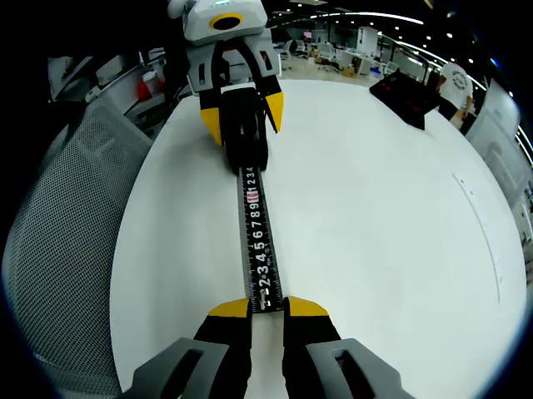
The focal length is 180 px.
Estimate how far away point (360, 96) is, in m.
0.336
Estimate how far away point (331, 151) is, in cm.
20.5
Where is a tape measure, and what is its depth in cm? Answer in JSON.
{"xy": [265, 294], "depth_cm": 11.5}
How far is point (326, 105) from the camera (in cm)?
29.0
